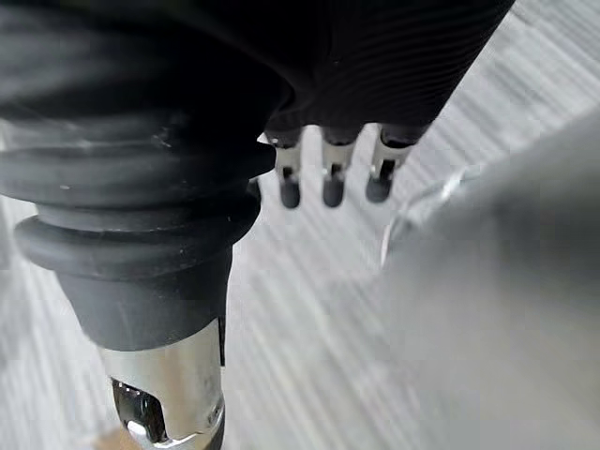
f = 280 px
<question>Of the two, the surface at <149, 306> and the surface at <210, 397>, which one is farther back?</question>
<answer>the surface at <210, 397></answer>
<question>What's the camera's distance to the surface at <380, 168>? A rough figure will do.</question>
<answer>16 cm</answer>
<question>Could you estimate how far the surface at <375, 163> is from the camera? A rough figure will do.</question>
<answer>15 cm</answer>
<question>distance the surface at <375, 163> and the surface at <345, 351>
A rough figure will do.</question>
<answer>53 cm</answer>
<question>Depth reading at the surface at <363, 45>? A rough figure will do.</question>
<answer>6 cm</answer>
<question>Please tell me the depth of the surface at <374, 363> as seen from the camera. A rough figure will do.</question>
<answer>58 cm</answer>
